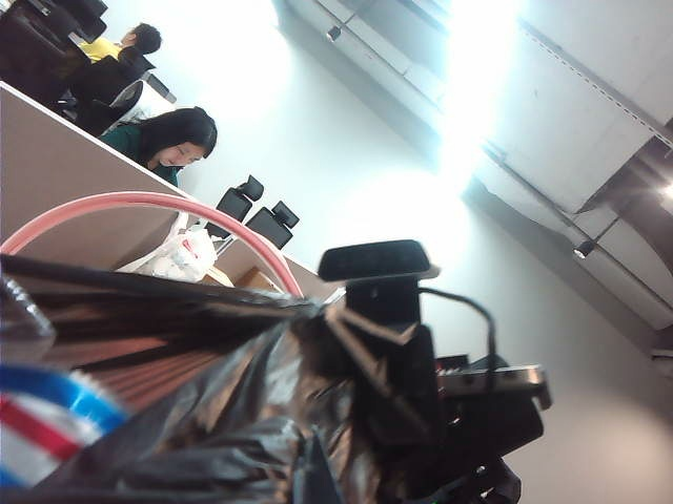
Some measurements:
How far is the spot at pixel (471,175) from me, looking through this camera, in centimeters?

513.8

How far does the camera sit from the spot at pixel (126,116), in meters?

1.902

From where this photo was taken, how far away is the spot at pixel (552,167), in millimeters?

3525

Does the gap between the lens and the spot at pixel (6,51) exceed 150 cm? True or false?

True

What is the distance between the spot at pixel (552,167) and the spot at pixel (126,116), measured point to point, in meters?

2.889

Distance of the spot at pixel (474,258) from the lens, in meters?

5.008

